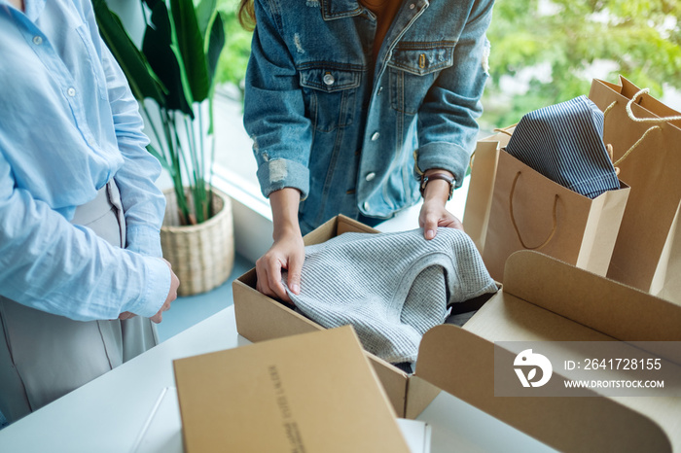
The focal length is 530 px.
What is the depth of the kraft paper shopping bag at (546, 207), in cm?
83.8
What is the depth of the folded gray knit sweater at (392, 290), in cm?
79.4
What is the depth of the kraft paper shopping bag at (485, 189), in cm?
99.0
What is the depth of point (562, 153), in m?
0.804
